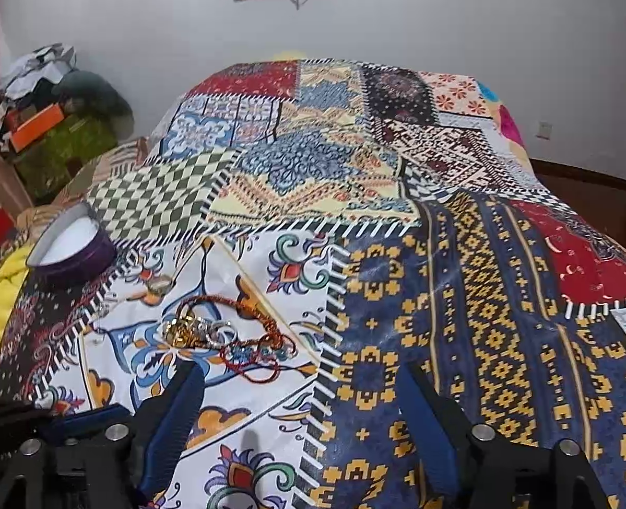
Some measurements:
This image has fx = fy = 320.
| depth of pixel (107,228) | 30.5 cm |
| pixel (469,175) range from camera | 44.5 cm |
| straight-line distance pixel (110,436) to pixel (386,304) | 16.9 cm |
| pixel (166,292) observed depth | 23.0 cm |
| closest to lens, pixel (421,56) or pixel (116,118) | pixel (421,56) |
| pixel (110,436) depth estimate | 6.3 cm |
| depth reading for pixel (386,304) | 19.9 cm |
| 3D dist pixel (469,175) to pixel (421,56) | 104.1 cm |
